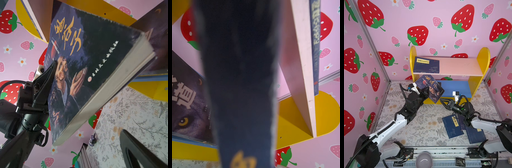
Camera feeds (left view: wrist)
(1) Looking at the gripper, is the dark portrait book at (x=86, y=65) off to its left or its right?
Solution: right
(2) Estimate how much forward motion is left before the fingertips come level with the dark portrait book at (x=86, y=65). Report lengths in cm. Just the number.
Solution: 3.4
